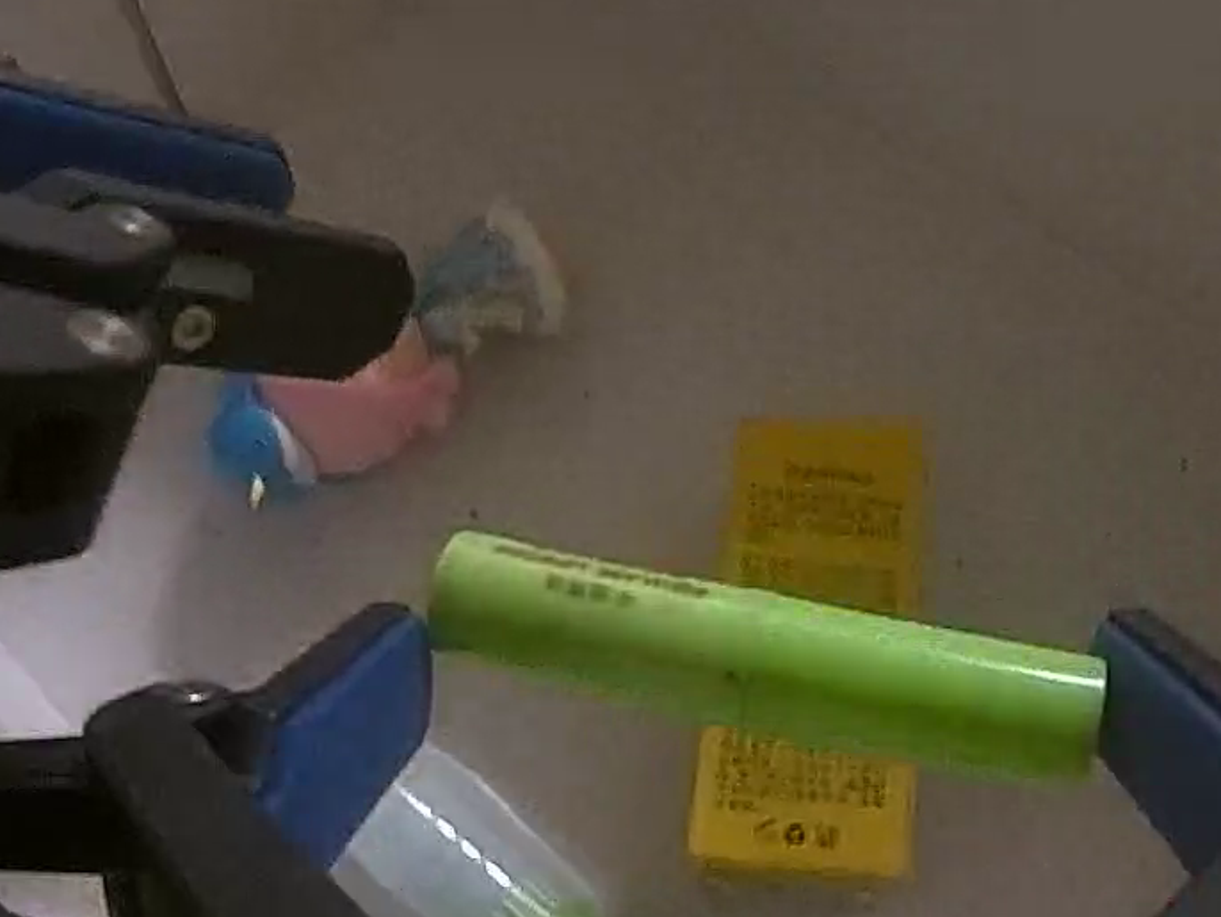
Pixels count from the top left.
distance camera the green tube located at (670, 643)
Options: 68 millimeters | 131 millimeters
131 millimeters
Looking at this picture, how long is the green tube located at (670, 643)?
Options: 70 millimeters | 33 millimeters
70 millimeters
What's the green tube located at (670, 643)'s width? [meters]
0.014 meters
